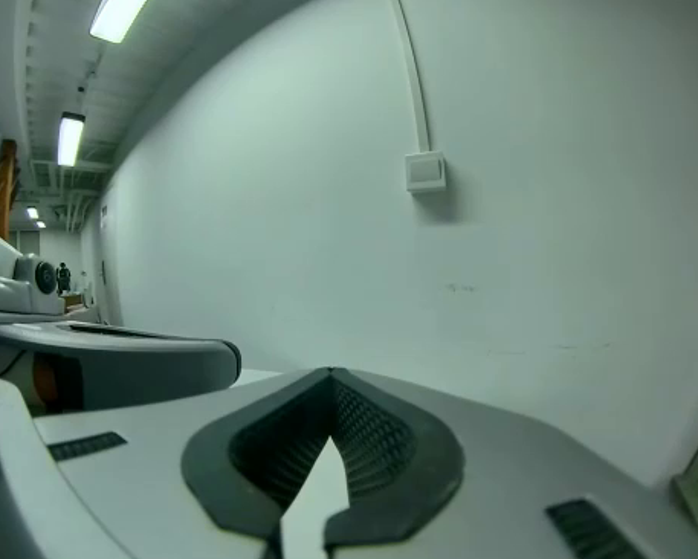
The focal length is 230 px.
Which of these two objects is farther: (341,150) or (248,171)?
(248,171)

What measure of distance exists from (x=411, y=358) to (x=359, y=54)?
89.6 centimetres

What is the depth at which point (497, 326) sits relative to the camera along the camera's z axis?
1.606 ft

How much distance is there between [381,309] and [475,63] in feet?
2.265

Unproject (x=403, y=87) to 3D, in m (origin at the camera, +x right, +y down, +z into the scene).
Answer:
(0.153, -0.502, 0.488)

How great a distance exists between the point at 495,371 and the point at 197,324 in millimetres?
1246

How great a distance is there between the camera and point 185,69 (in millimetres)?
955

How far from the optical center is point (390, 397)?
8.0cm

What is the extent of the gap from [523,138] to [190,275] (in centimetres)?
138.6

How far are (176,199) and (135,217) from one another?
877 mm

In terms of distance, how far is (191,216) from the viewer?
0.966 m

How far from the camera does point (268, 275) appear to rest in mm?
773

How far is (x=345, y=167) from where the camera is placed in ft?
1.952

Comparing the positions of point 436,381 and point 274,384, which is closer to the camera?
point 274,384

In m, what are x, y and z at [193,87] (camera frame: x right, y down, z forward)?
(-0.900, -1.102, 0.910)

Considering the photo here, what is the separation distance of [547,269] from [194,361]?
60.9 cm

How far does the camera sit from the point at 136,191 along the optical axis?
1.368 meters

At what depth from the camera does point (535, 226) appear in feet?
1.395

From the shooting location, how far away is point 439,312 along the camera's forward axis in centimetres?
54.5

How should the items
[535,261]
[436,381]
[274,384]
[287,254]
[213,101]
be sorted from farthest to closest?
1. [213,101]
2. [287,254]
3. [436,381]
4. [535,261]
5. [274,384]

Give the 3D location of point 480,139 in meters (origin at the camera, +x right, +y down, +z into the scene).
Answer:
(0.309, -0.316, 0.442)

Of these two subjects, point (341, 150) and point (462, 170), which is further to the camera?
point (341, 150)

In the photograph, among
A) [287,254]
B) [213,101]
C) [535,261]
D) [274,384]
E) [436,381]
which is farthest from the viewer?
[213,101]
